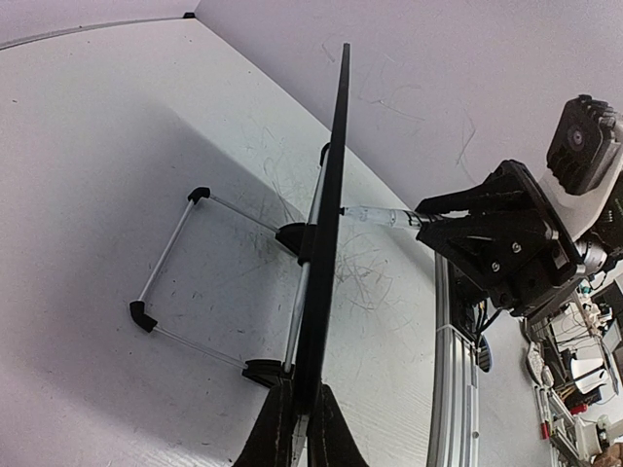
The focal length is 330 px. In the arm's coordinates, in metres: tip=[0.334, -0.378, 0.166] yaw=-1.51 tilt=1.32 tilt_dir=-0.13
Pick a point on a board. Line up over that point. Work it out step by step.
Board: at (330, 224)
Going straight down, the gripper lands at: (164, 437)
Error right in the picture ≈ -0.019 m, ignoring height (the point only appears right of the landing spot because of the viewpoint)
Error up in the picture ≈ 0.034 m
Picture right, in the arm's axes = (cos(yaw), sin(yaw)) = (cos(-1.51), sin(-1.51)) = (0.061, -0.998)
Picture up, in the arm's axes = (-sin(yaw), cos(yaw)) = (0.998, 0.061)
Move = error right · picture right + error up · picture up = -0.019 · (0.061, -0.998) + 0.034 · (0.998, 0.061) = (0.033, 0.021) m
Goal = tip + move = (0.334, -0.378) + (0.033, 0.021) = (0.367, -0.357) m
Distance to move = √(0.033² + 0.021²) = 0.039 m
Lined up already (within 0.02 m)? 0.039 ≥ 0.02, so no
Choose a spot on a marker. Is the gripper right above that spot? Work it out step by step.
Marker: at (375, 216)
Going straight down, the gripper lands at: (164, 437)
Error right in the picture ≈ 0.039 m
Error up in the picture ≈ 0.100 m
Picture right, in the arm's axes = (cos(yaw), sin(yaw)) = (cos(-1.51), sin(-1.51)) = (0.061, -0.998)
Picture up, in the arm's axes = (-sin(yaw), cos(yaw)) = (0.998, 0.061)
Move = error right · picture right + error up · picture up = 0.039 · (0.061, -0.998) + 0.100 · (0.998, 0.061) = (0.102, -0.033) m
Goal = tip + move = (0.334, -0.378) + (0.102, -0.033) = (0.436, -0.411) m
Distance to move = √(0.102² + (-0.033)²) = 0.107 m
Lined up (within 0.02 m)? 0.107 ≥ 0.02, so no
